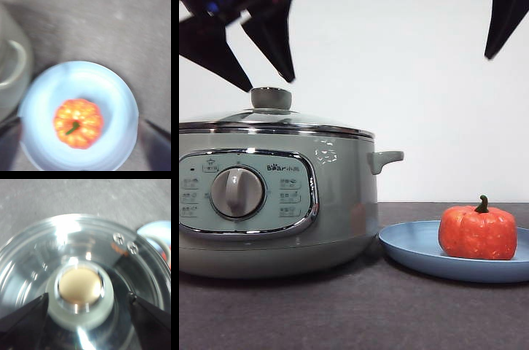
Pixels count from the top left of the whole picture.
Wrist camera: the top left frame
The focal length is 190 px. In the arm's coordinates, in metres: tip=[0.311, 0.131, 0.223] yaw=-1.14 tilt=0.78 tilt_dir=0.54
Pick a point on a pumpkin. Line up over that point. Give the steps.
Pumpkin: at (77, 123)
Spot straight below the gripper: (91, 147)
Error right in the image ≈ -0.019 m
Error up in the image ≈ 0.031 m
Image right, in the arm's axes = (cos(yaw), sin(yaw)) = (cos(-1.14), sin(-1.14)) = (0.418, -0.909)
Image up, in the arm's axes = (-sin(yaw), cos(yaw)) = (0.909, 0.418)
Move = error right · image right + error up · image up = -0.019 · (0.418, -0.909) + 0.031 · (0.909, 0.418) = (0.020, 0.030) m
New position = tip + move = (0.311, 0.131) + (0.020, 0.030) = (0.331, 0.161) m
Distance to move = √(0.020² + 0.030²) = 0.036 m
Lined up to begin with (within 0.02 m)? 0.036 ≥ 0.02, so no
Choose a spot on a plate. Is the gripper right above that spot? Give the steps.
Plate: at (112, 94)
Spot straight below the gripper: (91, 147)
Error right in the image ≈ 0.036 m
Error up in the image ≈ 0.092 m
Image right, in the arm's axes = (cos(yaw), sin(yaw)) = (cos(-1.14), sin(-1.14)) = (0.418, -0.909)
Image up, in the arm's axes = (-sin(yaw), cos(yaw)) = (0.909, 0.418)
Move = error right · image right + error up · image up = 0.036 · (0.418, -0.909) + 0.092 · (0.909, 0.418) = (0.099, 0.006) m
New position = tip + move = (0.311, 0.131) + (0.099, 0.006) = (0.410, 0.137) m
Distance to move = √(0.099² + 0.006²) = 0.099 m
Lined up (within 0.02 m)? 0.099 ≥ 0.02, so no
